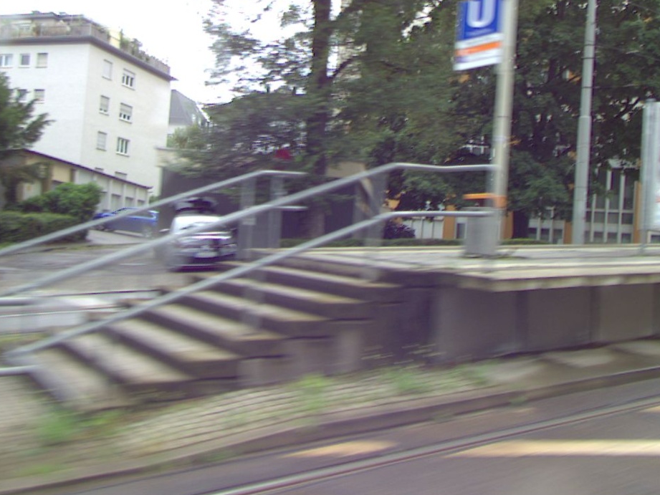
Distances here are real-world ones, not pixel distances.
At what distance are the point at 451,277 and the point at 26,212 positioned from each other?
2186cm

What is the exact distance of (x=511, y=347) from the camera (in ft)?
22.4

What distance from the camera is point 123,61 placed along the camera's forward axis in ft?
179

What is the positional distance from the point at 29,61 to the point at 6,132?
28486 mm

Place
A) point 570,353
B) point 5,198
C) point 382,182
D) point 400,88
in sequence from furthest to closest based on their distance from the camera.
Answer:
1. point 382,182
2. point 5,198
3. point 400,88
4. point 570,353

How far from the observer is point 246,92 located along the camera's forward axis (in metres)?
15.6

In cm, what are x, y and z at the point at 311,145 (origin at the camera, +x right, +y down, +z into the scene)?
(-43, -220, 1565)

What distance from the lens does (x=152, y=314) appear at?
6.40 m

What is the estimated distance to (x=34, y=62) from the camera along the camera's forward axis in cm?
5035

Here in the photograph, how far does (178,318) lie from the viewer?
6.07 metres

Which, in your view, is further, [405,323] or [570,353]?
[570,353]

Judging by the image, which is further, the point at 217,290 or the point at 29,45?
the point at 29,45

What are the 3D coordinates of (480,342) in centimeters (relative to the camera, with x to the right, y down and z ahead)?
(141, 85, 690)

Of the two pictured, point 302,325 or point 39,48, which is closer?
point 302,325

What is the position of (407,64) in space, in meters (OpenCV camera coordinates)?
(1.96, -4.54, 18.22)

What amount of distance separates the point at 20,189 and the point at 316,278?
1024 inches

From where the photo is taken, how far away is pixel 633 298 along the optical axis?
843 cm

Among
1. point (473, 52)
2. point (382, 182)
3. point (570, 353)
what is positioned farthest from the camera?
point (382, 182)

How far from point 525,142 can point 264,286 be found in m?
23.3

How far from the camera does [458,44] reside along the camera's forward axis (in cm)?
939

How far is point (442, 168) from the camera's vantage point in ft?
89.7

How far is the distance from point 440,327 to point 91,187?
981 inches

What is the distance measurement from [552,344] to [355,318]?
2200 millimetres
